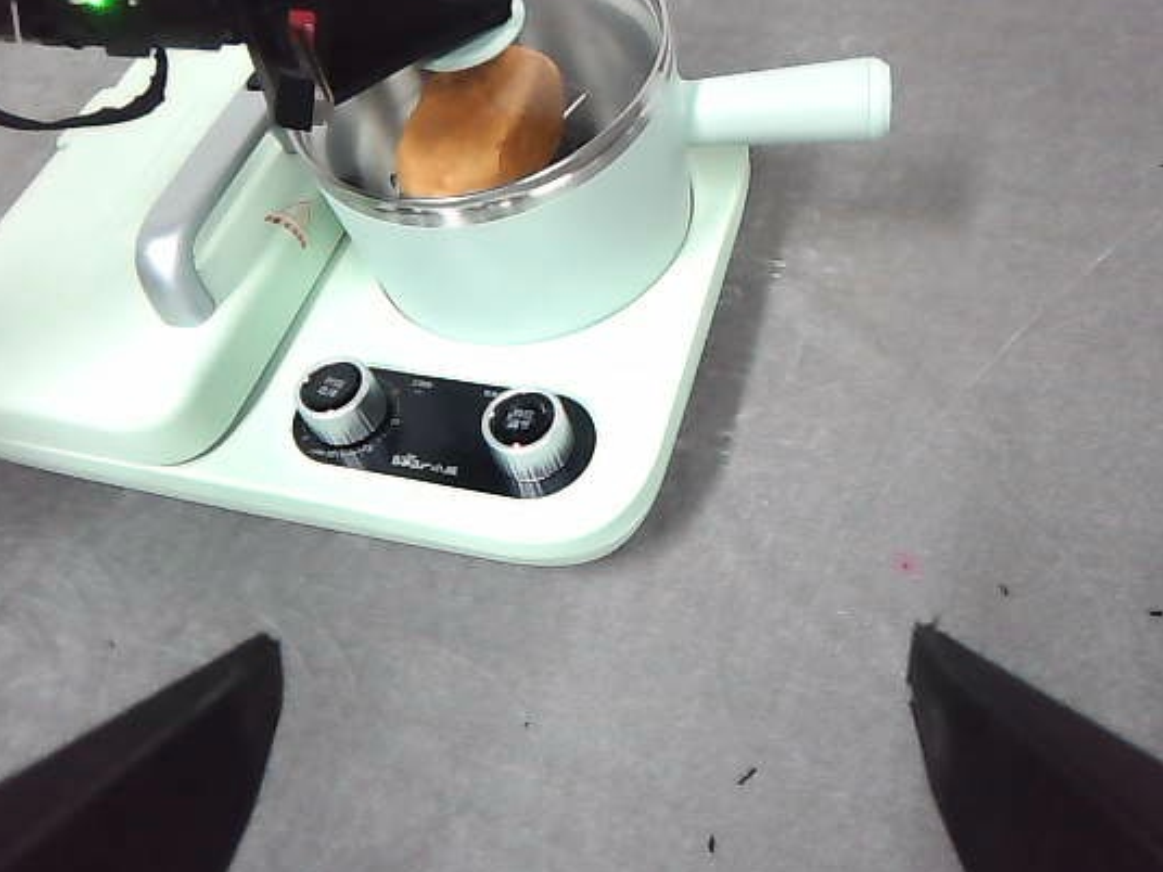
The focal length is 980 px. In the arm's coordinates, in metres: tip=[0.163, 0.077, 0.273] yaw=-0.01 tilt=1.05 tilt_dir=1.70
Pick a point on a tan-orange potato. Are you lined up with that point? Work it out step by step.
Tan-orange potato: at (484, 120)
Spot straight below the gripper: below the image
Error right in the image ≈ -0.073 m
Error up in the image ≈ 0.290 m
Image right, in the arm's axes = (cos(yaw), sin(yaw)) = (cos(-0.01), sin(-0.01)) = (1.000, -0.010)
Image up, in the arm's axes = (-sin(yaw), cos(yaw)) = (0.010, 1.000)
Move = error right × image right + error up × image up = -0.073 × (1.000, -0.010) + 0.290 × (0.010, 1.000) = (-0.070, 0.291) m
Goal = tip + move = (0.163, 0.077) + (-0.070, 0.291) = (0.093, 0.368) m
Length of the move = √((-0.070)² + 0.291²) = 0.299 m
Lined up (within 0.02 m)? 0.299 ≥ 0.02, so no
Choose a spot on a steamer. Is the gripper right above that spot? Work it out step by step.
Steamer: at (534, 235)
Spot straight below the gripper: below the image
Error right in the image ≈ -0.055 m
Error up in the image ≈ 0.238 m
Image right, in the arm's axes = (cos(yaw), sin(yaw)) = (cos(-0.01), sin(-0.01)) = (1.000, -0.010)
Image up, in the arm's axes = (-sin(yaw), cos(yaw)) = (0.010, 1.000)
Move = error right × image right + error up × image up = -0.055 × (1.000, -0.010) + 0.238 × (0.010, 1.000) = (-0.053, 0.239) m
Goal = tip + move = (0.163, 0.077) + (-0.053, 0.239) = (0.110, 0.316) m
Length of the move = √((-0.053)² + 0.239²) = 0.245 m
Lined up (within 0.02 m)? 0.245 ≥ 0.02, so no
